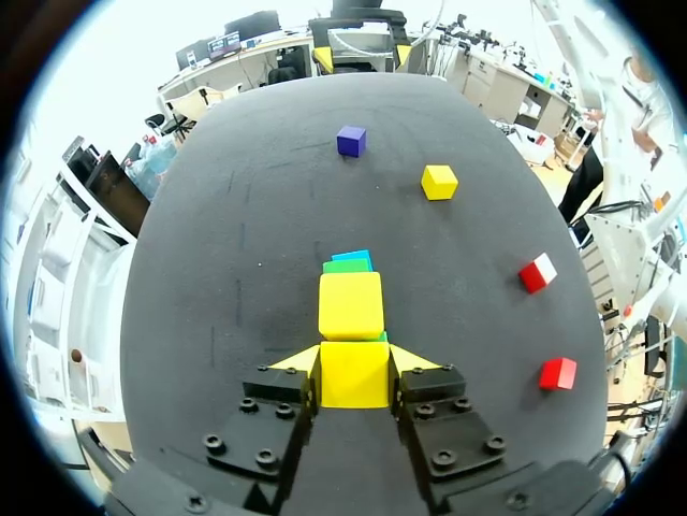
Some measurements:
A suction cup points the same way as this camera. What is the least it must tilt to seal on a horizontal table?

27 degrees

